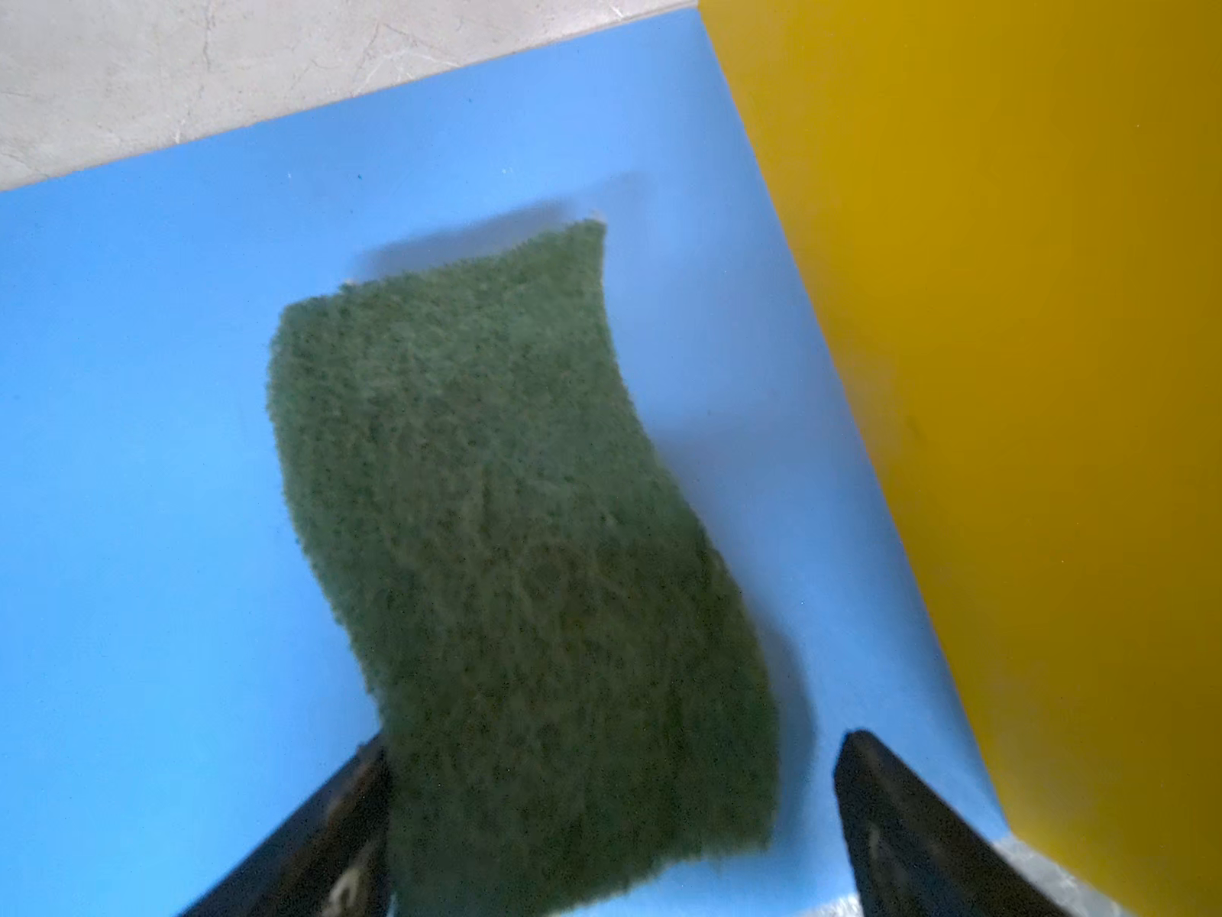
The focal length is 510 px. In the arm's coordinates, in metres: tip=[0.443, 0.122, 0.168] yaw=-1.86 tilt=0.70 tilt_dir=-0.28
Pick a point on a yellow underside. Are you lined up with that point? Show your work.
Yellow underside: pixel (1083, 196)
Spot straight below the gripper: (621, 732)
Error right in the picture ≈ 0.054 m
Error up in the picture ≈ 0.067 m
Picture right, in the arm's axes = (cos(yaw), sin(yaw)) = (cos(-1.86), sin(-1.86)) = (-0.285, -0.958)
Picture up, in the arm's axes = (-sin(yaw), cos(yaw)) = (0.958, -0.285)
Move = error right × picture right + error up × picture up = 0.054 × (-0.285, -0.958) + 0.067 × (0.958, -0.285) = (0.049, -0.071) m
New position = tip + move = (0.443, 0.122) + (0.049, -0.071) = (0.492, 0.051) m
Distance to move = √(0.049² + (-0.071)²) = 0.086 m
Lined up (within 0.02 m)? 0.086 ≥ 0.02, so no
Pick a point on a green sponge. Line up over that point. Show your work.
Green sponge: pixel (457, 348)
Spot straight below the gripper: (621, 732)
Error right in the picture ≈ -0.034 m
Error up in the picture ≈ 0.073 m
Picture right, in the arm's axes = (cos(yaw), sin(yaw)) = (cos(-1.86), sin(-1.86)) = (-0.285, -0.958)
Picture up, in the arm's axes = (-sin(yaw), cos(yaw)) = (0.958, -0.285)
Move = error right × picture right + error up × picture up = -0.034 × (-0.285, -0.958) + 0.073 × (0.958, -0.285) = (0.080, 0.012) m
New position = tip + move = (0.443, 0.122) + (0.080, 0.012) = (0.523, 0.134) m
Distance to move = √(0.080² + 0.012²) = 0.081 m
Lined up already (within 0.02 m)? 0.081 ≥ 0.02, so no
